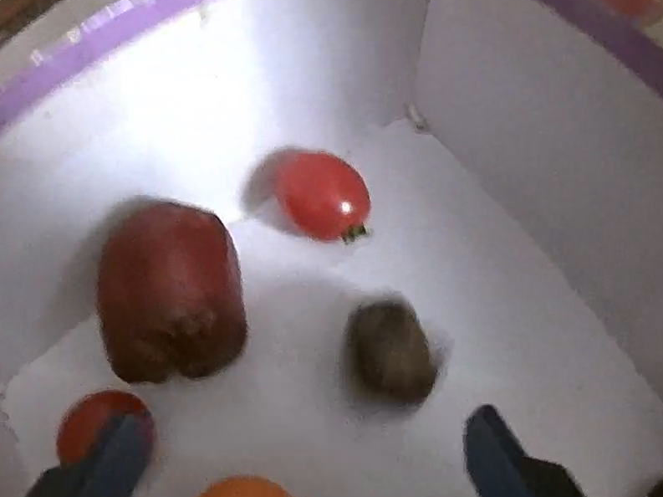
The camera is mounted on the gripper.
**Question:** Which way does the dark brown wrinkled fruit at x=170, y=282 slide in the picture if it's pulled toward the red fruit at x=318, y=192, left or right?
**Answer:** right

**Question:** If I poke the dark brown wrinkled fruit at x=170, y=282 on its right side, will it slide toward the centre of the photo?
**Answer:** no

